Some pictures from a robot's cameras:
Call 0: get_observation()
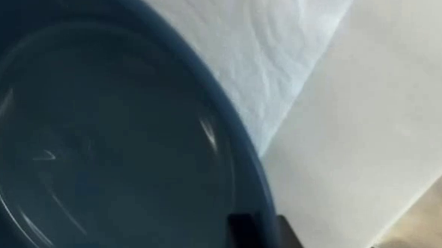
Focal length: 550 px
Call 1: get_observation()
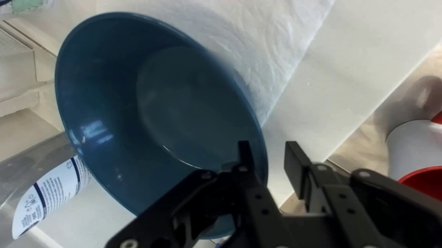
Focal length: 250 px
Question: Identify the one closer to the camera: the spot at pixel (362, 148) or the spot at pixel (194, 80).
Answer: the spot at pixel (194, 80)

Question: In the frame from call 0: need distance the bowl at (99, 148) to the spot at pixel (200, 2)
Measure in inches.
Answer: 2.6 in

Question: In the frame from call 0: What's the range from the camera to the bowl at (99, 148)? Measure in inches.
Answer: 8.2 in

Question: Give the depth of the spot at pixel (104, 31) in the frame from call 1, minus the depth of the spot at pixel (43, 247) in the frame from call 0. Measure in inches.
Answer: -2.8 in

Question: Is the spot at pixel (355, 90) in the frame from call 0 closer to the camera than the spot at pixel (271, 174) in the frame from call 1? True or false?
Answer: true

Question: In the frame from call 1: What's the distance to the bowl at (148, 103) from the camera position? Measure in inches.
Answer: 9.3 in

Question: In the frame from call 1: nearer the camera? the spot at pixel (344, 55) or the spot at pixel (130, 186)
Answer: the spot at pixel (344, 55)

